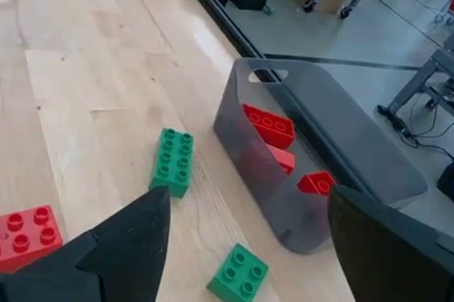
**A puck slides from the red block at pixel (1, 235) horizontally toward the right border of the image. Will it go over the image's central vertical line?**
yes

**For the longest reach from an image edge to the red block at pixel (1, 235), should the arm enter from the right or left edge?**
right

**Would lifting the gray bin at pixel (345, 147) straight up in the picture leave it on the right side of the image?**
yes

